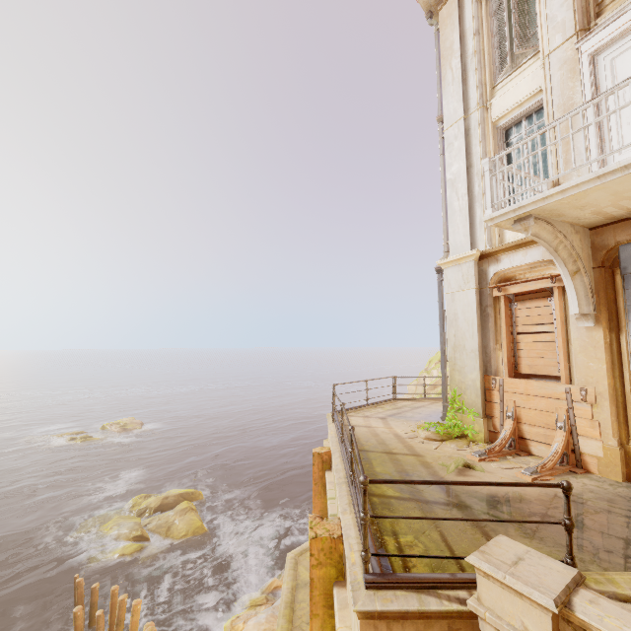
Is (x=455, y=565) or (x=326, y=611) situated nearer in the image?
(x=455, y=565)

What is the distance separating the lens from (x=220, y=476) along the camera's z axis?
27281 mm

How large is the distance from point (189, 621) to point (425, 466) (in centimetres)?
1385

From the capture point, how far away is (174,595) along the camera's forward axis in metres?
14.4

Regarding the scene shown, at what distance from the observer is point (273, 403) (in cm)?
6125

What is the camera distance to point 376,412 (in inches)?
441

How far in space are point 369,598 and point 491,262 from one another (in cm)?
741

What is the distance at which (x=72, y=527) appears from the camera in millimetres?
19688

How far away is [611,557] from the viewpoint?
3549 millimetres

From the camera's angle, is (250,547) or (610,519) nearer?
(610,519)

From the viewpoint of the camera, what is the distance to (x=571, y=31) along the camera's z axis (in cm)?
642

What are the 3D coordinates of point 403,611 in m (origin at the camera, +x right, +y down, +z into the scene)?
(0.80, 2.67, 2.84)

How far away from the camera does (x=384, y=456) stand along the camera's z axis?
266 inches

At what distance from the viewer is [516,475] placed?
5.73 meters

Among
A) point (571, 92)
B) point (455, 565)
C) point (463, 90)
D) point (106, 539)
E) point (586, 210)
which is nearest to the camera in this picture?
point (455, 565)

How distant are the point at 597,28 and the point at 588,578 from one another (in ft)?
29.3

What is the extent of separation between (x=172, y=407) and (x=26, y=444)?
23210mm

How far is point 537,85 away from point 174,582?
2297 cm

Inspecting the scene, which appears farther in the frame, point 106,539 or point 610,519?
point 106,539

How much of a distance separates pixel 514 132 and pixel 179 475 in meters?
31.8

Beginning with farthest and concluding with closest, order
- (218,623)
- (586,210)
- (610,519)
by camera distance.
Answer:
(218,623)
(586,210)
(610,519)

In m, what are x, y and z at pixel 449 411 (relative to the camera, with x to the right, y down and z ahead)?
(3.62, 2.60, 8.54)

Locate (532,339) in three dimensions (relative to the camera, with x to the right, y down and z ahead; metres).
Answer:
(4.88, 0.54, 7.09)
